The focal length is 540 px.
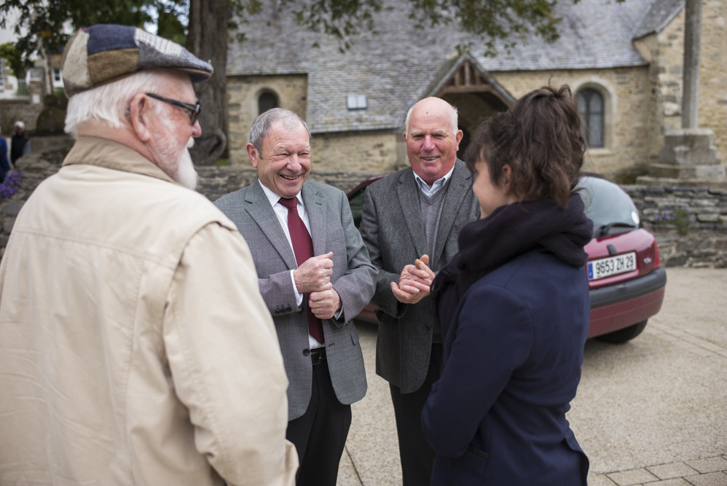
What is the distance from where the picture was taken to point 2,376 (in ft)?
4.32

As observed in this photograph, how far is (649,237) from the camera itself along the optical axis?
4.79 meters

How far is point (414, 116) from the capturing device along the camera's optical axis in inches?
104

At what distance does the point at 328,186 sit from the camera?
2.58 meters

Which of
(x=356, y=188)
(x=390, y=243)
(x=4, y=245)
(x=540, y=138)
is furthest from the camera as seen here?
(x=4, y=245)

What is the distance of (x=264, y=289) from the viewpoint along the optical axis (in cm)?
210

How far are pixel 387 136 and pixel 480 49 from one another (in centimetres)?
500

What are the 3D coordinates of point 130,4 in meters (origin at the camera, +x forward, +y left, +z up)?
(11.67, 5.06, 5.17)

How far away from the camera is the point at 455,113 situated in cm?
271

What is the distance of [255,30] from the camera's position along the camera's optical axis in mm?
19609

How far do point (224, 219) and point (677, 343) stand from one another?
5.26 m

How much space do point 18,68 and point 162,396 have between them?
39.1 ft

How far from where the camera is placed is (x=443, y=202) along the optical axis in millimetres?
2654

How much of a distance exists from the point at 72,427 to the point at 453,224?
1.81 metres

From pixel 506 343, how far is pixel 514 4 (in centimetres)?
932

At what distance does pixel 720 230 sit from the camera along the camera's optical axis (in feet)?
28.8

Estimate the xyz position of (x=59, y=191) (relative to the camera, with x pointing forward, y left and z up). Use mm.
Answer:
(1280, 722, 123)

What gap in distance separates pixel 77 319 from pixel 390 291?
1.51 meters

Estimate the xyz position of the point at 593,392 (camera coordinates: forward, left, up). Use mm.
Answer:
(4203, -1792, -1165)

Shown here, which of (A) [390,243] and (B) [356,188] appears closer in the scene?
(A) [390,243]

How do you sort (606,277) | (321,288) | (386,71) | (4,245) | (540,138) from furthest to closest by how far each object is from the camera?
(386,71)
(4,245)
(606,277)
(321,288)
(540,138)

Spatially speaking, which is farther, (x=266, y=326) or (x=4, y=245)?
(x=4, y=245)
